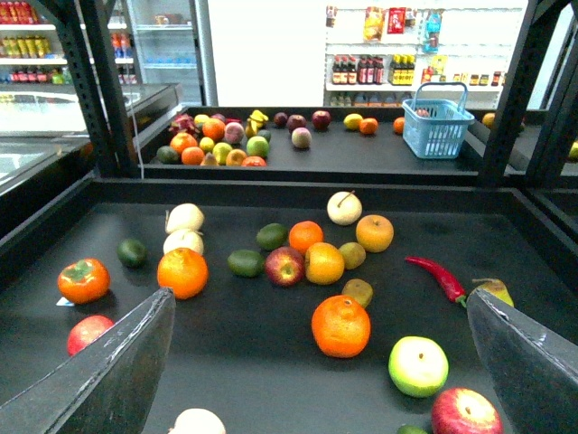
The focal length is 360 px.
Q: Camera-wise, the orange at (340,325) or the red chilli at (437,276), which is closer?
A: orange
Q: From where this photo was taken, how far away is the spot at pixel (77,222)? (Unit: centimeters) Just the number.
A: 97.3
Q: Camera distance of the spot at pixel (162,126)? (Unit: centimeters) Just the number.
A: 158.9
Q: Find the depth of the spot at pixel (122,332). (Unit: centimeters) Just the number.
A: 8.0
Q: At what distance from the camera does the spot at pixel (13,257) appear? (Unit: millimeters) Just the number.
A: 764
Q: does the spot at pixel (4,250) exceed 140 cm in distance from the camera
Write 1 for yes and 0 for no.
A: 0
